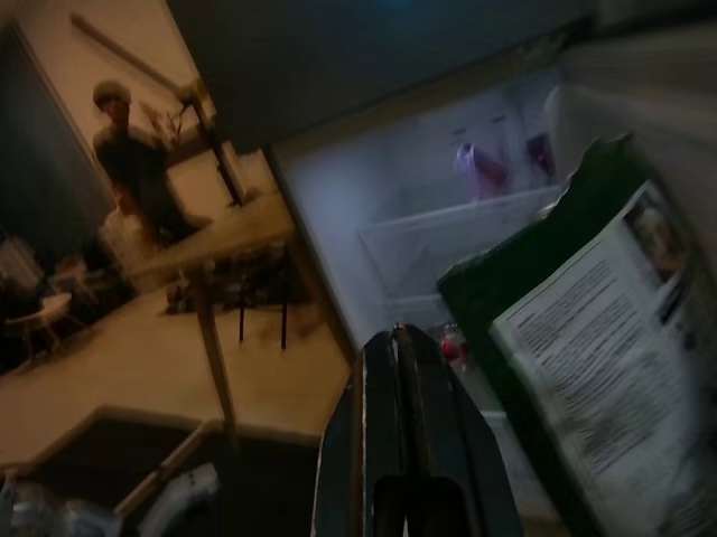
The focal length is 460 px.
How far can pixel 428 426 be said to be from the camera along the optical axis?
0.07 metres

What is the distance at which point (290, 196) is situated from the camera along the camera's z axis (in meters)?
0.72

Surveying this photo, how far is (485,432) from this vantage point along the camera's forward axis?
0.251 ft

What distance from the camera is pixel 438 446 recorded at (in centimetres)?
7.1

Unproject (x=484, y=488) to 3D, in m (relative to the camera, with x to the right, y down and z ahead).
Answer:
(0.018, 0.033, 0.067)

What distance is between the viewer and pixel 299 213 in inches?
28.83

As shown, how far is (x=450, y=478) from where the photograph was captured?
0.218 feet

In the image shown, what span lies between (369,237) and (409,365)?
68.7cm

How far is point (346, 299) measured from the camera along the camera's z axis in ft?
2.52

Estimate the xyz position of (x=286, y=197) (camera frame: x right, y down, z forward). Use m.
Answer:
(-0.117, -0.105, 0.727)

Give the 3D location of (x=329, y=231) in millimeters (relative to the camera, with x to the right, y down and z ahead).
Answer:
(-49, -53, 755)

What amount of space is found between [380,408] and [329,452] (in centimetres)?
1.1

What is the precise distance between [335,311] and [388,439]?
70.3 cm

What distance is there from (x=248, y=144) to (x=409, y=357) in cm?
55.7

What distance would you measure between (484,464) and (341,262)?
696mm

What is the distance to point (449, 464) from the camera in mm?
68

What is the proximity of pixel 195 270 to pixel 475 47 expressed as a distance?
0.71 m

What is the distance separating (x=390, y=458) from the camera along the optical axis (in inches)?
2.77
